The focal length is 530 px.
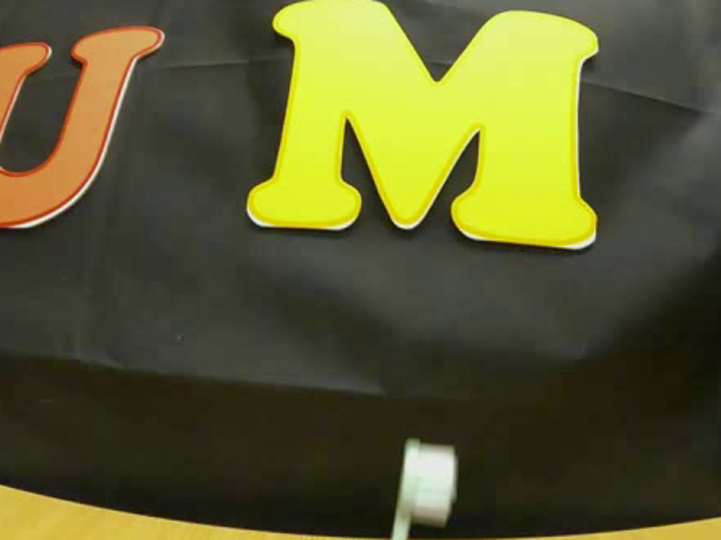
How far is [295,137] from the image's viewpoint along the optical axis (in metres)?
0.483

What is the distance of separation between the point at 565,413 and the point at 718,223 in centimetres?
29.0

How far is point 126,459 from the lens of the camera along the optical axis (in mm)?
445

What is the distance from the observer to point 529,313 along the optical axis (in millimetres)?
459

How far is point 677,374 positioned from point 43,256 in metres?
0.665

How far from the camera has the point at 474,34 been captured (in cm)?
50.7

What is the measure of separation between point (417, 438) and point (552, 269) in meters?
0.221

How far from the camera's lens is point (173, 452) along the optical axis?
446mm

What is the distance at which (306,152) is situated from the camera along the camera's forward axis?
1.578 feet

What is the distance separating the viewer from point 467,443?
45.2cm

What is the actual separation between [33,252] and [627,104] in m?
0.644

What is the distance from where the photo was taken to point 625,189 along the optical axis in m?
0.480

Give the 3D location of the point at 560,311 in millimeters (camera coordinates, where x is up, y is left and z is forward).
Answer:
(-40, -187, 460)

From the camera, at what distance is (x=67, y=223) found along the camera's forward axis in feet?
1.525

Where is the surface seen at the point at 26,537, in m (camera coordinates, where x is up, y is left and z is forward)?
(-0.259, 0.316, 0.344)

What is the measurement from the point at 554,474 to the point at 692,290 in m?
0.261

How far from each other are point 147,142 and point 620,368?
0.535 meters

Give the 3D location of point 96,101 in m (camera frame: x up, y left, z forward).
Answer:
(0.217, 0.284, 0.488)
